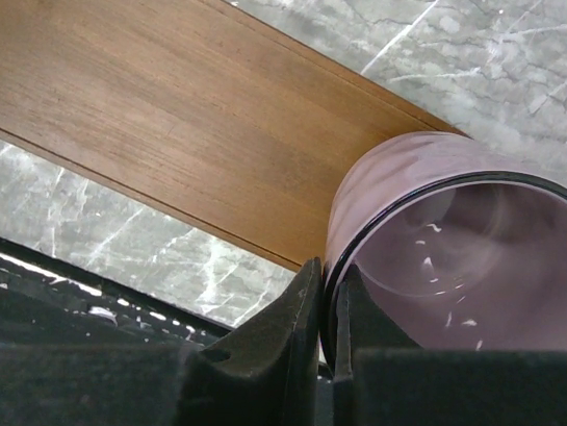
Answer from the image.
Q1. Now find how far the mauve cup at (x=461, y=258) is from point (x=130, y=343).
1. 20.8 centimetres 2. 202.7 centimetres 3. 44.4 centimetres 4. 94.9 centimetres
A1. 1

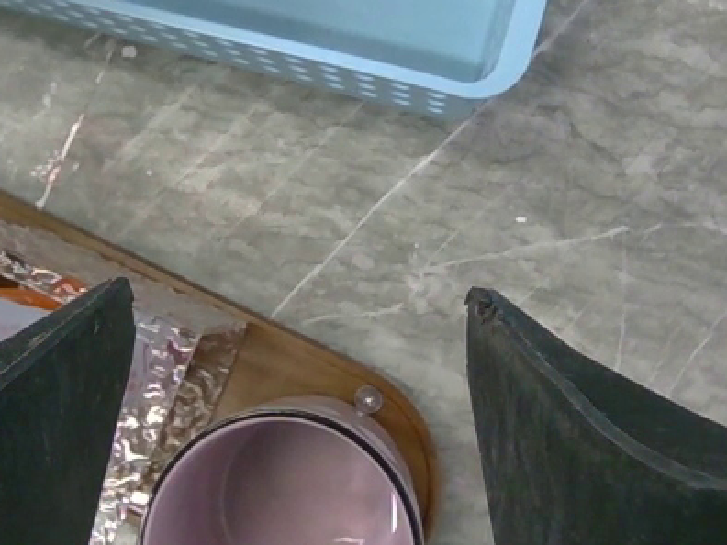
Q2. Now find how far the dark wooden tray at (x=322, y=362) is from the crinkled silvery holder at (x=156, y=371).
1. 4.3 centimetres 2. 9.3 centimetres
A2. 2

